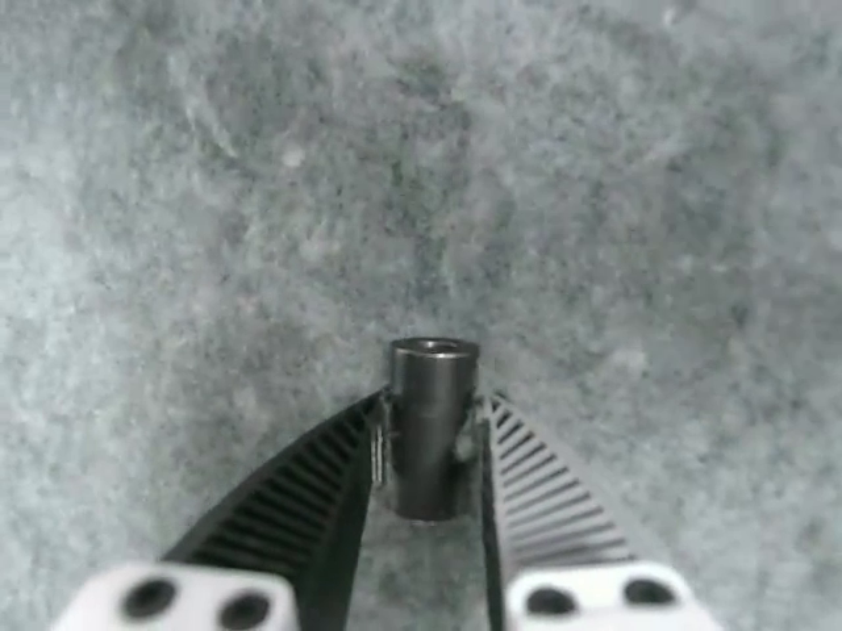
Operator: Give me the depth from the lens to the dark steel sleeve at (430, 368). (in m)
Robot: 0.112 m
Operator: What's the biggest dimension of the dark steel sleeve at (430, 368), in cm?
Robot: 3.7 cm
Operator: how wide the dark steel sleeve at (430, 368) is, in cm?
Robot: 1.5 cm
